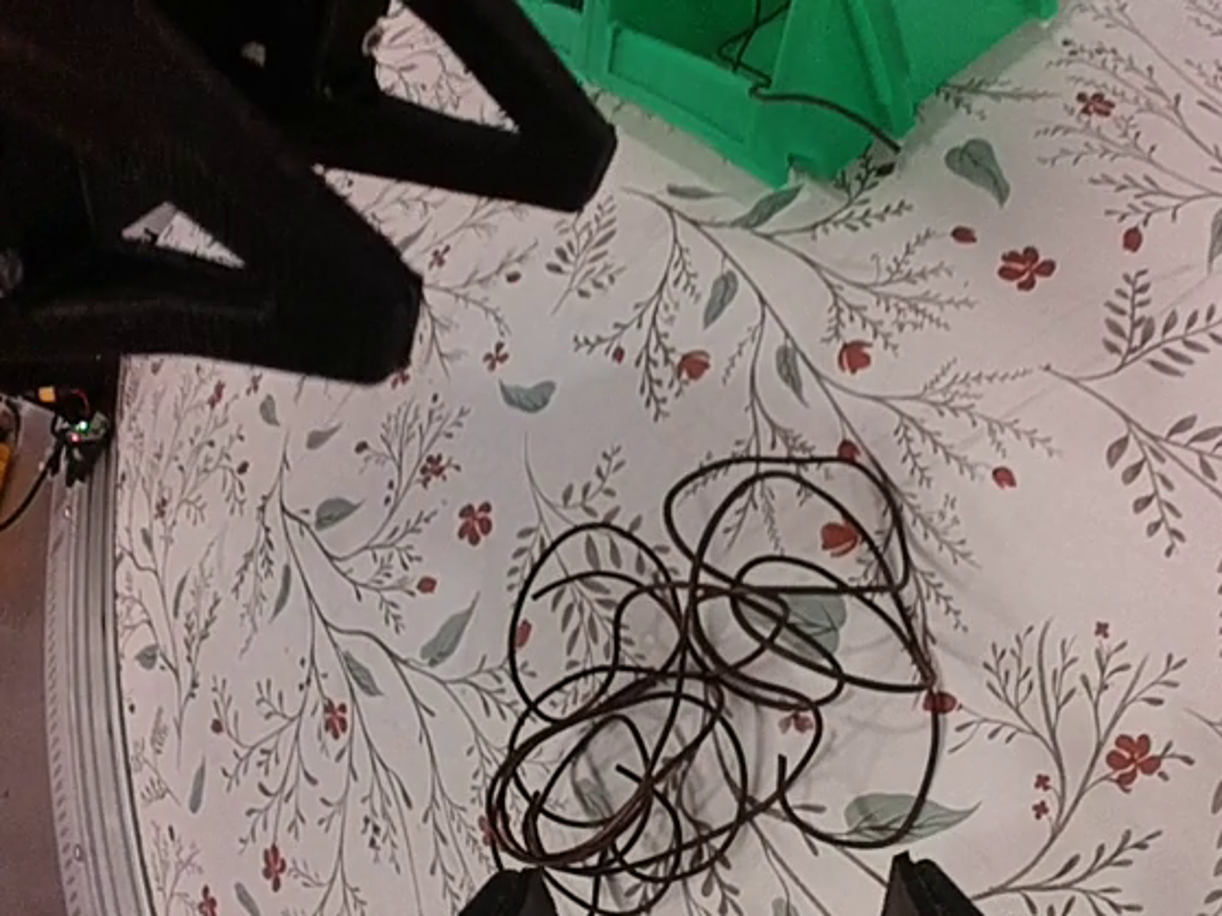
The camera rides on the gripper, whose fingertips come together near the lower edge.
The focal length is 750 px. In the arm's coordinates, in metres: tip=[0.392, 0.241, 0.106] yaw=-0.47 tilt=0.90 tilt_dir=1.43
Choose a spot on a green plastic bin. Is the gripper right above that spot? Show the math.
Green plastic bin: at (871, 55)
Going straight down, the gripper lands at: (850, 855)
Gap right in the picture ~ 0.042 m
Gap up in the picture ~ 0.217 m
Picture right, in the arm's axes = (cos(yaw), sin(yaw)) = (cos(-0.47), sin(-0.47)) = (0.892, -0.453)
Picture up, in the arm's axes = (-sin(yaw), cos(yaw)) = (0.453, 0.892)
Move = gap right * picture right + gap up * picture up = 0.042 * (0.892, -0.453) + 0.217 * (0.453, 0.892) = (0.136, 0.175) m
Goal = tip + move = (0.392, 0.241) + (0.136, 0.175) = (0.528, 0.416) m
Length of the move = sqrt(0.136**2 + 0.175**2) = 0.222 m
Lined up (within 0.02 m)? 0.222 >= 0.02, so no
